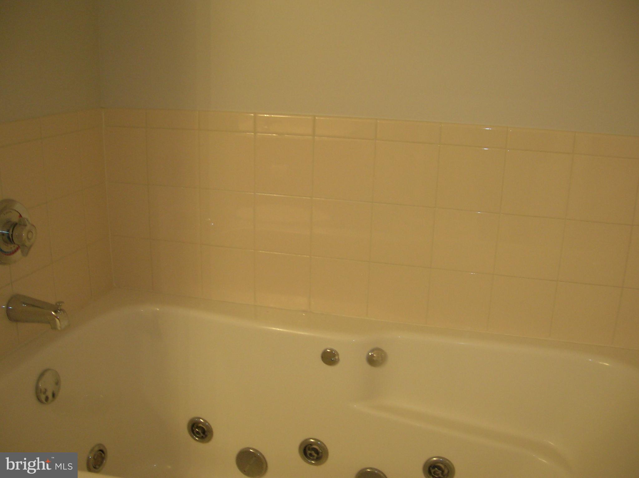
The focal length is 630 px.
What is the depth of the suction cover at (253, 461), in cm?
164.1
